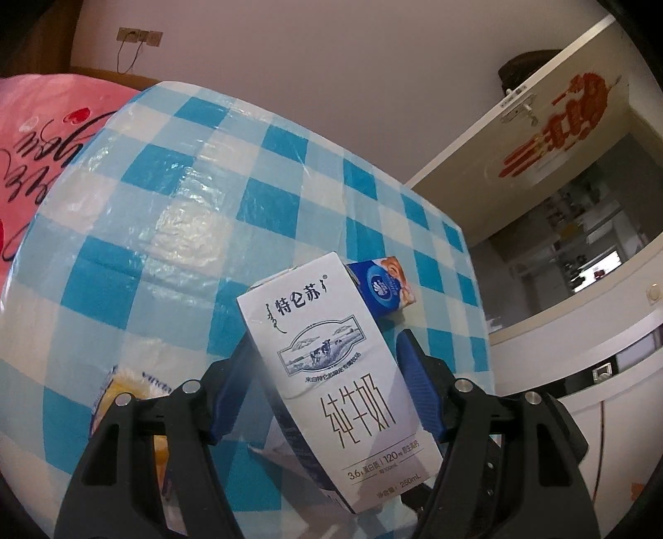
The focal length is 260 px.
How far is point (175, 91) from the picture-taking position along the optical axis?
21.8 centimetres

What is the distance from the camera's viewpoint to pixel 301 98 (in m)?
1.084

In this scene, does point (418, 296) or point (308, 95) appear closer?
point (418, 296)

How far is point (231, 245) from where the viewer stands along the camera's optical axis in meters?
0.188

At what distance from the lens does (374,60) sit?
0.879 m

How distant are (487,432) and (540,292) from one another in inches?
165.03

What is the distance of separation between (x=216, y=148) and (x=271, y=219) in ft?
0.329

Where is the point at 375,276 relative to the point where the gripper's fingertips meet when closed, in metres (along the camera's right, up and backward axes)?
(0.043, 0.030, -0.093)

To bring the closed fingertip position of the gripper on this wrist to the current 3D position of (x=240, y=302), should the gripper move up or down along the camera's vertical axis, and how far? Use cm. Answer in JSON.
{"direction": "up", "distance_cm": 2.0}

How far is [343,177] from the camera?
31.4 cm

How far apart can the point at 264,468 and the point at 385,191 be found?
363 millimetres

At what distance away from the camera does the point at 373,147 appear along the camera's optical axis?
1329 mm

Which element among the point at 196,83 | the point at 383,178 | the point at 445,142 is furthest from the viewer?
the point at 445,142

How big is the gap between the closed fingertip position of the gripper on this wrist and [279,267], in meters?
0.092

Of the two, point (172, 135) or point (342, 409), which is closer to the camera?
point (342, 409)

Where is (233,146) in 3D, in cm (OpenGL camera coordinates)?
(-9.9, 13.2, -23.4)

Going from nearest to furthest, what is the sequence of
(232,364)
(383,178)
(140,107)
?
1. (232,364)
2. (140,107)
3. (383,178)

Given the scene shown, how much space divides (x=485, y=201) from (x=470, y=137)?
56.6 centimetres

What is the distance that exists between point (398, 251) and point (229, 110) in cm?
28.0

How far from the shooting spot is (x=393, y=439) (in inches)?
3.51

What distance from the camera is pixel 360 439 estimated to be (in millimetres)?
89

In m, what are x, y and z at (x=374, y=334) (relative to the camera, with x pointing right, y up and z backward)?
(0.021, -0.029, -0.111)

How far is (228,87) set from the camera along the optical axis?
1.006 meters

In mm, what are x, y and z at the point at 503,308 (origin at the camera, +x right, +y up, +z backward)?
(2278, -487, -2695)

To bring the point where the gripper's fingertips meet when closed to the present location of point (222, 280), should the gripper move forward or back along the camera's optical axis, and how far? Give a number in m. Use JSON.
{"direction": "forward", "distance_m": 0.042}

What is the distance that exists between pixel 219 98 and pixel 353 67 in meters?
1.037

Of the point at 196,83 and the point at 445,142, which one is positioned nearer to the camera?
the point at 196,83
